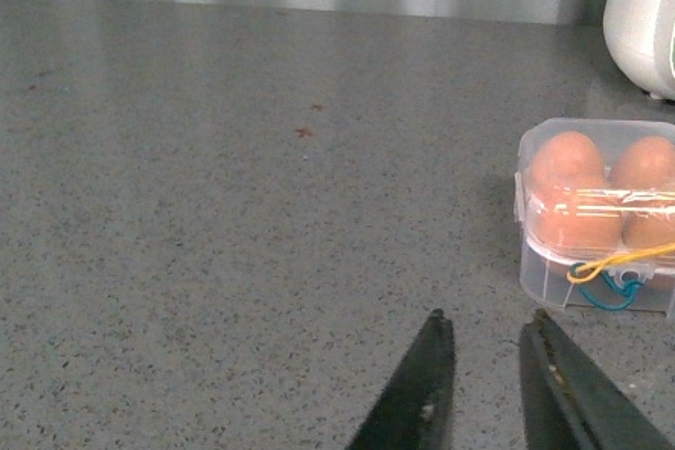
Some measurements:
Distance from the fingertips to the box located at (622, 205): 21 cm.
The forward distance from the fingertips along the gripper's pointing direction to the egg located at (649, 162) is 22 cm.
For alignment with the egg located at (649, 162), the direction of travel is right.
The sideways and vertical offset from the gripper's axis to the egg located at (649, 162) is 11 cm to the right and 8 cm down.
